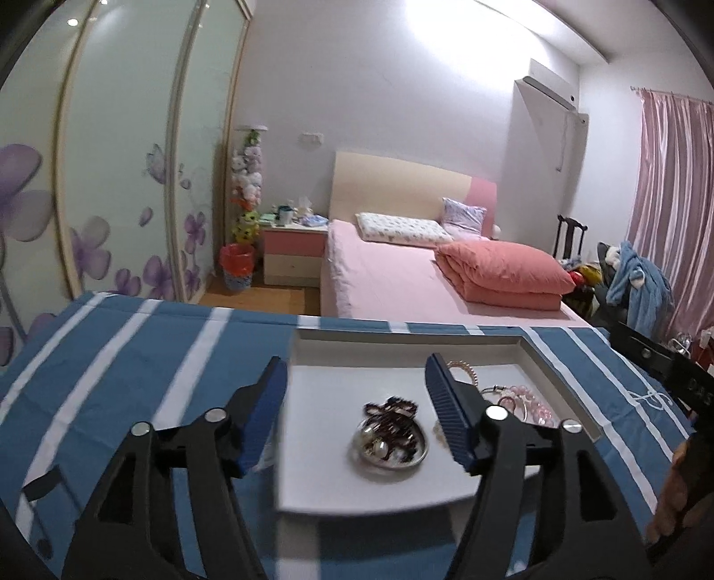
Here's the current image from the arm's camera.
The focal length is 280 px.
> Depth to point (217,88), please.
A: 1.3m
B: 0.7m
A: 1.3m
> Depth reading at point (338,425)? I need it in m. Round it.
0.2m
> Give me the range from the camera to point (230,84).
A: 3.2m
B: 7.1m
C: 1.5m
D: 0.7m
C: 1.5m
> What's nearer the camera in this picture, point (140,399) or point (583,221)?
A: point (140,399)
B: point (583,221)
A: point (140,399)
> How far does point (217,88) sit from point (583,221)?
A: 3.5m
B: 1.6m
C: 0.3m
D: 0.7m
A: 3.5m
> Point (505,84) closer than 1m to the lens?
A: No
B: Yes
A: No
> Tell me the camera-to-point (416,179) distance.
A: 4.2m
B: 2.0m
B: 2.0m
